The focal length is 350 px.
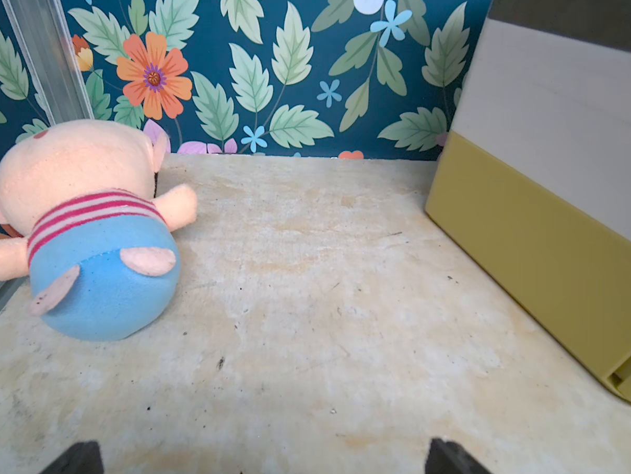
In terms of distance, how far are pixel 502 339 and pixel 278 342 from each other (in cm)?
14.8

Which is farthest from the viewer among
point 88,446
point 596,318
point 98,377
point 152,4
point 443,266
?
point 152,4

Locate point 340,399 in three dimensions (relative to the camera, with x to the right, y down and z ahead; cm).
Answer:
(1.3, 8.7, 19.9)

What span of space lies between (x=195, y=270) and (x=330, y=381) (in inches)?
5.22

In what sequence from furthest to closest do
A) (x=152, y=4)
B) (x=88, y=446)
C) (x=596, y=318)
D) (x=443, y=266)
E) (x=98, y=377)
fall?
(x=152, y=4)
(x=443, y=266)
(x=596, y=318)
(x=98, y=377)
(x=88, y=446)

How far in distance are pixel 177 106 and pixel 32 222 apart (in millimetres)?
263

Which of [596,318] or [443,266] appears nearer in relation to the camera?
[596,318]

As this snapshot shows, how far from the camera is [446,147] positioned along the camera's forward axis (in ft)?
1.008

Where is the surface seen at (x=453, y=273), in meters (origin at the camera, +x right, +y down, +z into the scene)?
(0.106, 0.028, 0.292)

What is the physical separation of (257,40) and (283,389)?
34.8 cm

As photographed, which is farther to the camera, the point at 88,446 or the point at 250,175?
the point at 250,175

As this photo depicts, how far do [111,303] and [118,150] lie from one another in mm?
109

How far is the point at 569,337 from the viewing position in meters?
0.230

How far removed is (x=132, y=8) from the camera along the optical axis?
371 mm

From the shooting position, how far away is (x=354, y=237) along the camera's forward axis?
0.319m

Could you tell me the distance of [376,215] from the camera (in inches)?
13.67

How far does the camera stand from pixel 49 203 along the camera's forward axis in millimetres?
200

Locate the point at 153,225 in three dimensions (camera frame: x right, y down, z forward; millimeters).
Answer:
(-100, -6, 205)

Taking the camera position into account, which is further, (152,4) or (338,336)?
(152,4)

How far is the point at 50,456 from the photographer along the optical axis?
156 mm

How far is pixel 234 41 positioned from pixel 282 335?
31.7 cm

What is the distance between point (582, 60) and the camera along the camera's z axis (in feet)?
0.687

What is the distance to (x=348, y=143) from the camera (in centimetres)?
45.7
